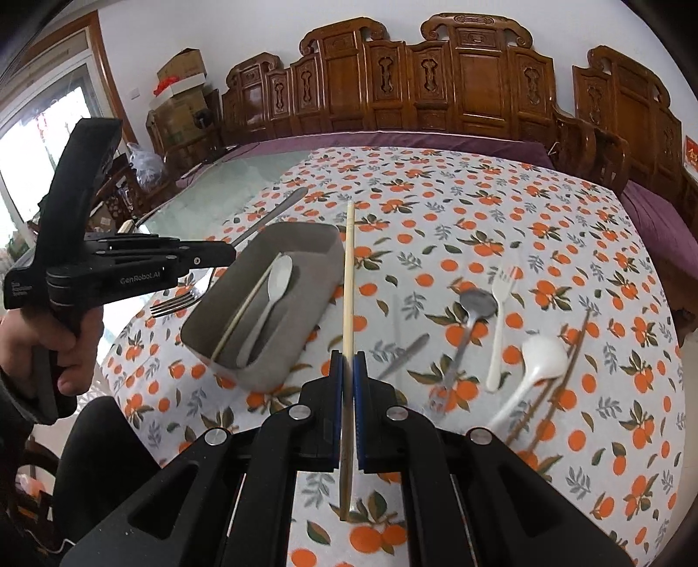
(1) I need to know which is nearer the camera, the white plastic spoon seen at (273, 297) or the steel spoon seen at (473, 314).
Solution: The steel spoon
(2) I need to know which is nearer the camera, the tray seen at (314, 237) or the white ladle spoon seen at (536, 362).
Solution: The white ladle spoon
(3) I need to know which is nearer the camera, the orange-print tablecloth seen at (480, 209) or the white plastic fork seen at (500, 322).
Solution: The white plastic fork
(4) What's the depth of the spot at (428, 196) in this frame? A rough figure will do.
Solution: 44 centimetres
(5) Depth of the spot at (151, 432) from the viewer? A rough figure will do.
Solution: 23 centimetres
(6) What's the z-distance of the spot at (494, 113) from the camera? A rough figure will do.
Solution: 86 centimetres
